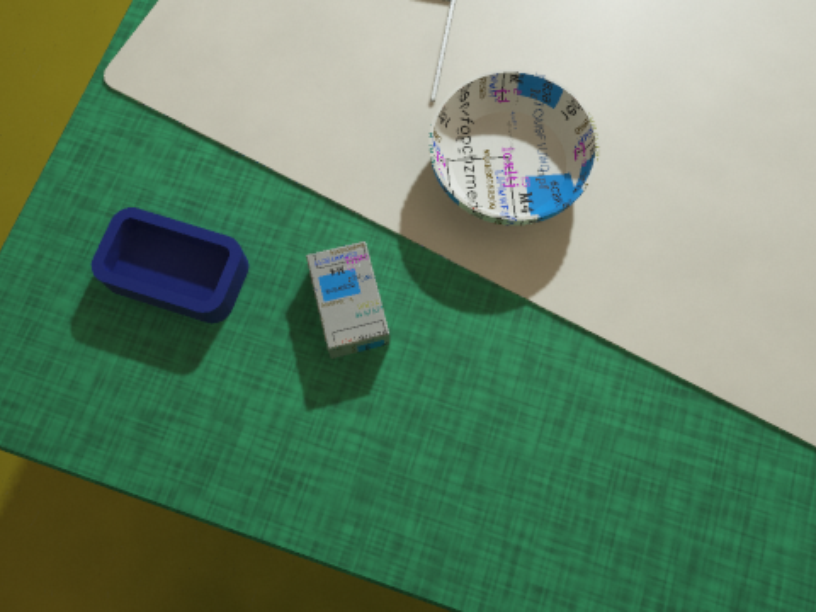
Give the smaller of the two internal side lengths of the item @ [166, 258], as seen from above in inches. 1.3 in
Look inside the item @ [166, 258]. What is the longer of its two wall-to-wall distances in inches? 2.6 in
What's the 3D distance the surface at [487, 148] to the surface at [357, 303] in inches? 5.0 in
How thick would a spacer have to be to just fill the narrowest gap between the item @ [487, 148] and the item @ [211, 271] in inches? 4.6 in
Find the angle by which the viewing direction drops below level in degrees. 72°
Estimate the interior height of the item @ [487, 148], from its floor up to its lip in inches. 0.9 in
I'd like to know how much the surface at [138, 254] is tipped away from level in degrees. 0°
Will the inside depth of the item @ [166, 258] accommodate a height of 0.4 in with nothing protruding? Yes
